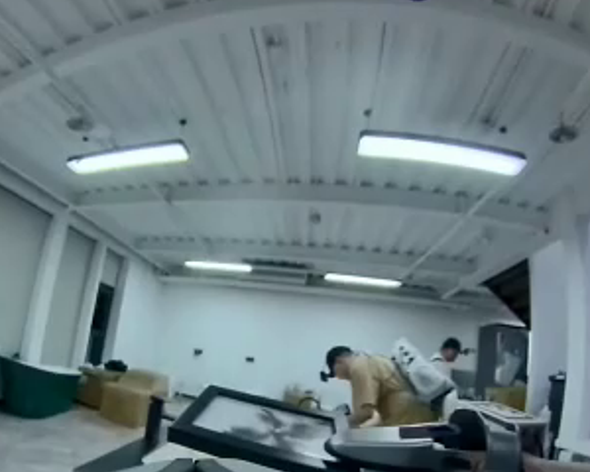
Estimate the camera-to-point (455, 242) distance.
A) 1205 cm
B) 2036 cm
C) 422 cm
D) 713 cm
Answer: C
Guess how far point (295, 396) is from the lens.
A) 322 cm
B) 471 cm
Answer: B
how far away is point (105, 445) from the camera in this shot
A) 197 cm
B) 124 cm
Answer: A
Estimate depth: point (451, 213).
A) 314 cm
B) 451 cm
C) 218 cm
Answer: A
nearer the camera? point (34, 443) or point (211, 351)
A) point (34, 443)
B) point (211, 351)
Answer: A
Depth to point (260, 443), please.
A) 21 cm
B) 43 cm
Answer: A
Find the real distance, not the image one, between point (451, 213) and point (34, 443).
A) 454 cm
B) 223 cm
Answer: A
